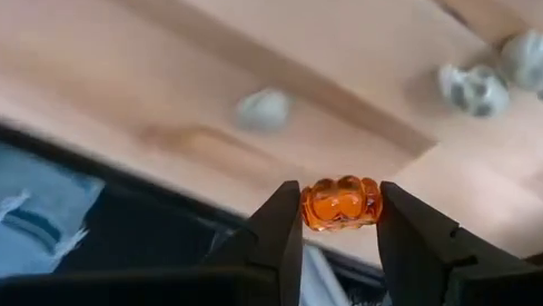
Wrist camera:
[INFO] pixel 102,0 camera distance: 0.100 metres
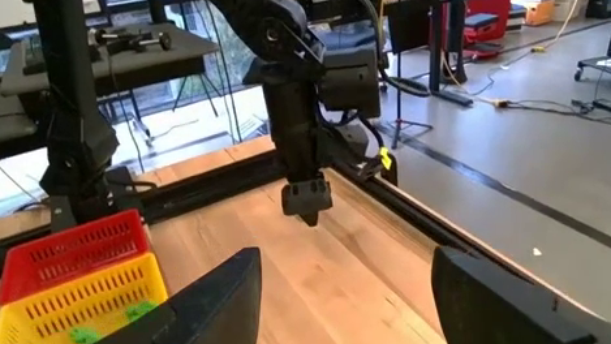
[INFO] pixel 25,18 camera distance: 2.562 metres
